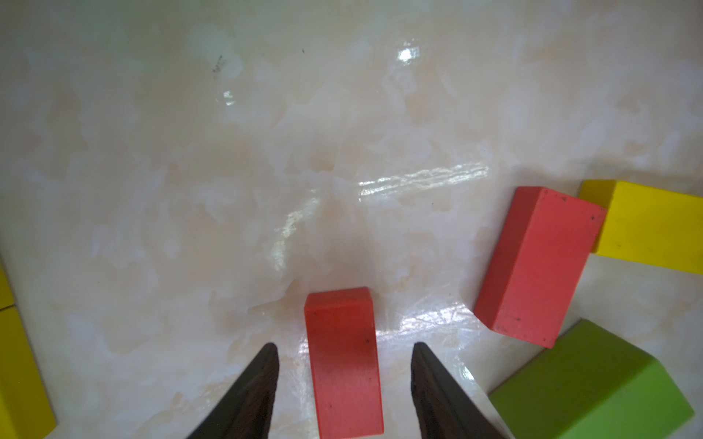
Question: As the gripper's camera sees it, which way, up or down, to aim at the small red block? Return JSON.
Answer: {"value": "down"}

